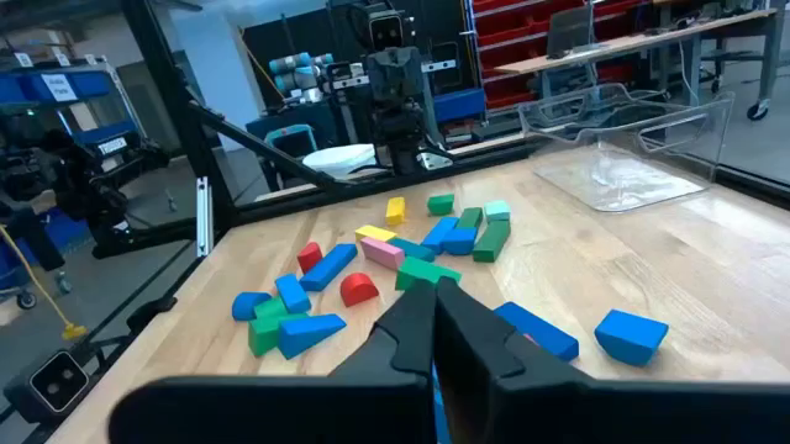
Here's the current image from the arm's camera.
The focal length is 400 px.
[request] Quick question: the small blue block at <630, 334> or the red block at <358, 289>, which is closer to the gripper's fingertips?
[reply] small blue block
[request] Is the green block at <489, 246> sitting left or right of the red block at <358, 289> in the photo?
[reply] right
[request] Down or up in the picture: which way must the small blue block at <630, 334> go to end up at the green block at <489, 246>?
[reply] up
